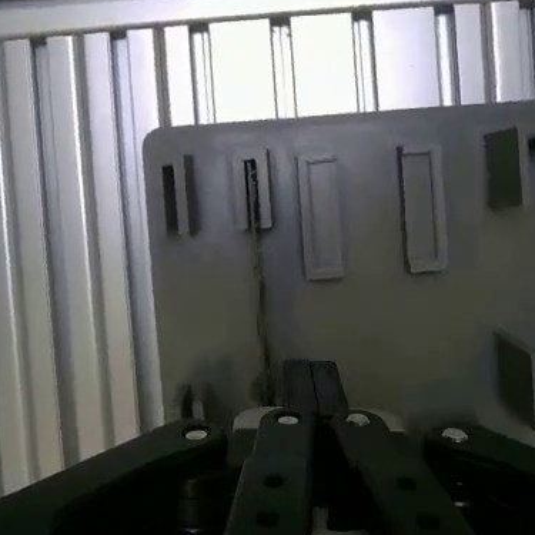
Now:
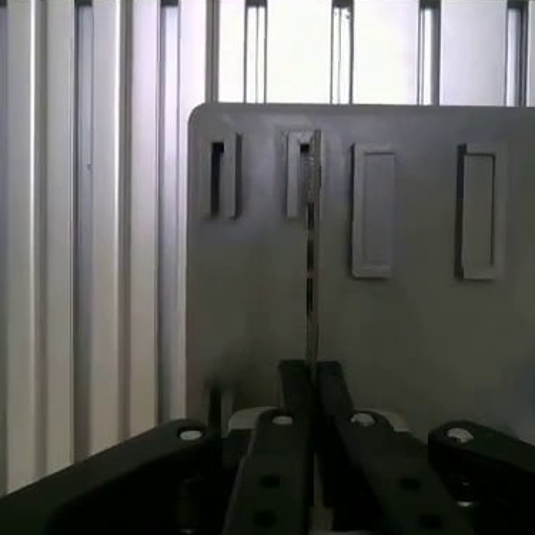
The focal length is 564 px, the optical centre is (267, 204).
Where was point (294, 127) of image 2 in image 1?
[240, 144]
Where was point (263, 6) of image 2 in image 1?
[206, 31]
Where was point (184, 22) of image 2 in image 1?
[133, 53]
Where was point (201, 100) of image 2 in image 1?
[155, 125]
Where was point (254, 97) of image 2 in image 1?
[205, 117]
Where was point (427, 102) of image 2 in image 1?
[367, 108]
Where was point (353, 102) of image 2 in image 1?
[296, 114]
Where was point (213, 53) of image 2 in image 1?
[162, 80]
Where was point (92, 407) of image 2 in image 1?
[77, 421]
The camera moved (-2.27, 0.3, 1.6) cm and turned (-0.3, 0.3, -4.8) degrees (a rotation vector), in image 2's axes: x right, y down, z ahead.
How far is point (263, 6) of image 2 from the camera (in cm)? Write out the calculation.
In image 1: (206, 31)
Lens distortion: small
Corrected for the turn = (206, 31) rotated by (0.3, -0.3, 4.8) degrees = (218, 23)
Disparity in x = 218 − 263 = -45 px
Pixels from centre = 218 − 267 = -49 px
Depth = (focal length × move right − pixels from centre × move ahead) / disparity = (564 × (-2.27) − (-49) × 1.6) / (-45) = (-1280.28 − (-78.4)) / (-45) = -1201.88 / (-45) = 26.7 cm
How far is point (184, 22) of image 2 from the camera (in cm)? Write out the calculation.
In image 1: (133, 53)
Lens distortion: small
Corrected for the turn = (133, 53) rotated by (0.3, -0.3, 4.8) degrees = (143, 39)
Disparity in x = 143 − 184 = -41 px
Pixels from centre = 143 − 267 = -124 px
Depth = (focal length × move right − pixels from centre × move ahead) / disparity = (564 × (-2.27) − (-124) × 1.6) / (-41) = (-1280.28 − (-198.4)) / (-41) = -1081.88 / (-41) = 26.4 cm
